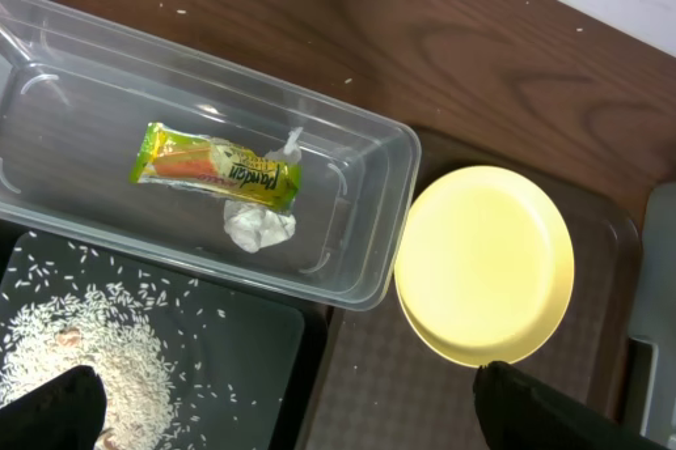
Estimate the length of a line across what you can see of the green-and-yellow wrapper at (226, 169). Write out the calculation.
Physical size ≈ 13.3 cm
Opposite edges: (138, 151), (299, 184)
Size in the image = √((299 - 138)² + (184 - 151)²) = 164 px
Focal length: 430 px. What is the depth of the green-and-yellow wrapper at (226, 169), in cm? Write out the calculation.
Depth = focal length · physical size / size in the image = 430 · 13.3 / 164 = 34.9 cm
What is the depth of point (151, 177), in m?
0.341
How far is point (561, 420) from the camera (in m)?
0.068
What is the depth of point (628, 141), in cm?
45.3
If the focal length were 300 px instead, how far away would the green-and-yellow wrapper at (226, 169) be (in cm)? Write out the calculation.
Depth = focal length · physical size / size in the image = 300 · 13.3 / 164 = 24.3 cm
